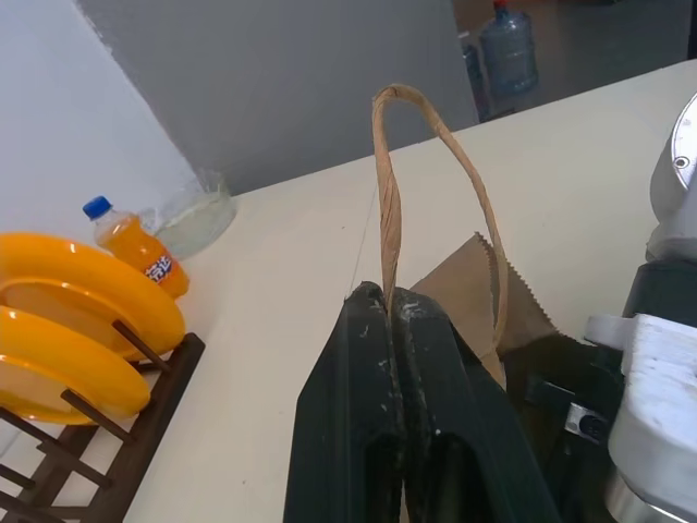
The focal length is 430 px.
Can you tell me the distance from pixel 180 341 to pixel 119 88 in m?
0.498

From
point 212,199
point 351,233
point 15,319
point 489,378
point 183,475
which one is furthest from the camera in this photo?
point 212,199

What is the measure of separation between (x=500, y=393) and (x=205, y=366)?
1.354 ft

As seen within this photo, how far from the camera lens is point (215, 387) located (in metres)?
0.405

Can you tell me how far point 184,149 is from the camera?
785 mm

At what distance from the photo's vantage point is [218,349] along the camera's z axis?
1.457 ft

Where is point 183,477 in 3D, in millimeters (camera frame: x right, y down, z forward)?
(-132, 169, 342)

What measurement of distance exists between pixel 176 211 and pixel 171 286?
0.738 ft

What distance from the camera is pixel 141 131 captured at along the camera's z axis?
72.3 centimetres

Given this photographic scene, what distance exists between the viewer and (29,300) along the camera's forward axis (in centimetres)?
35.5

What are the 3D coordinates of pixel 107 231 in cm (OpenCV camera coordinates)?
(-27.5, -4.0, 48.6)

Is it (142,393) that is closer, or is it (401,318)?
(401,318)

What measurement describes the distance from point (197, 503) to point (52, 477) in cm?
16.4

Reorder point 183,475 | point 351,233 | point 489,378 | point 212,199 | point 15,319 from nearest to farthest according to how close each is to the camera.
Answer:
point 489,378 < point 15,319 < point 183,475 < point 351,233 < point 212,199

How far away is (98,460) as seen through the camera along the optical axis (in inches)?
15.44

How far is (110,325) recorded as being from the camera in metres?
0.379

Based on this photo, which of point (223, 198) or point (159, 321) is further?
point (223, 198)

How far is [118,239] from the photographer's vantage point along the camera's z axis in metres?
0.490

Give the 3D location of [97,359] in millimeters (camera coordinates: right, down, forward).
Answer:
(-182, 67, 309)

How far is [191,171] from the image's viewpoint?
0.812 m

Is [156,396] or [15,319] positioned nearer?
[15,319]

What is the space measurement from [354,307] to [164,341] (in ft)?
1.253

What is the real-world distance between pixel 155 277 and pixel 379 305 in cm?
50.2
